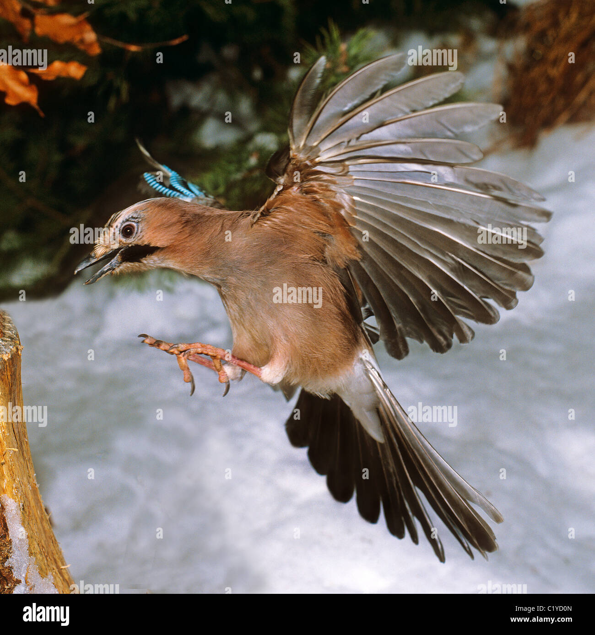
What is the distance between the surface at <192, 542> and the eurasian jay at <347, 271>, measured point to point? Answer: 28.0 cm
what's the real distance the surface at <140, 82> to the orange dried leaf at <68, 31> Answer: 15.7 cm
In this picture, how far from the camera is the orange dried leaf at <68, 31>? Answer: 68.6 cm
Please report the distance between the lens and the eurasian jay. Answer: 61.4 cm
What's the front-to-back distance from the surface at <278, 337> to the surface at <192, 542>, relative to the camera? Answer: 11.4 cm
